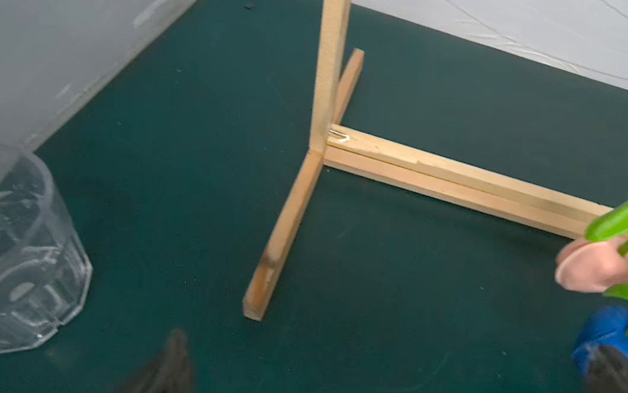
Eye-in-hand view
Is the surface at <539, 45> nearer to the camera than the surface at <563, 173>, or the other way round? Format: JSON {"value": "surface at <563, 173>"}
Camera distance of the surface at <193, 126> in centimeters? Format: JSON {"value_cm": 37.7}
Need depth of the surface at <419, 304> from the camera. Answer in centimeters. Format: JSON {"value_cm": 29.1}
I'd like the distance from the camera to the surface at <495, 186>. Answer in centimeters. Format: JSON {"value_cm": 30.2}
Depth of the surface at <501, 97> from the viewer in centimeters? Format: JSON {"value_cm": 41.7}
